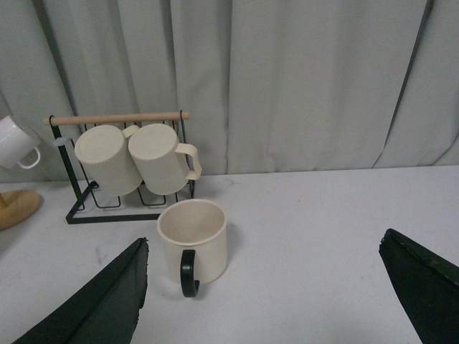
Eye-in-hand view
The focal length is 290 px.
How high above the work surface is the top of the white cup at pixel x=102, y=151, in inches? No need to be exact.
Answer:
Approx. 7 in
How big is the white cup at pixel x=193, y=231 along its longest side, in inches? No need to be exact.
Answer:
Approx. 5 in
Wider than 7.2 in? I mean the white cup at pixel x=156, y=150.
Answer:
No
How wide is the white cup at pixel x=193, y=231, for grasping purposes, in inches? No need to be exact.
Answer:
Approx. 3 in
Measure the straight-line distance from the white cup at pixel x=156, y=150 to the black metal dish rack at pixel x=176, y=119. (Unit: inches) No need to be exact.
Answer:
Approx. 3 in
